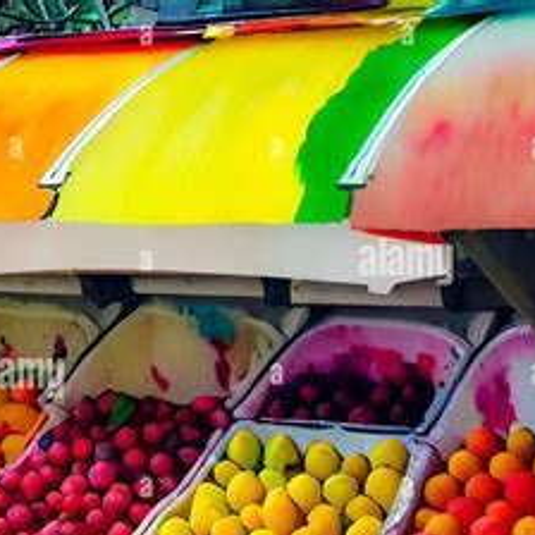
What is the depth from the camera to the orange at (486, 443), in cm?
534.8
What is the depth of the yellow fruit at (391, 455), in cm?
546.1
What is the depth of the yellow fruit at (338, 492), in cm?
542.6
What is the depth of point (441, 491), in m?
5.250
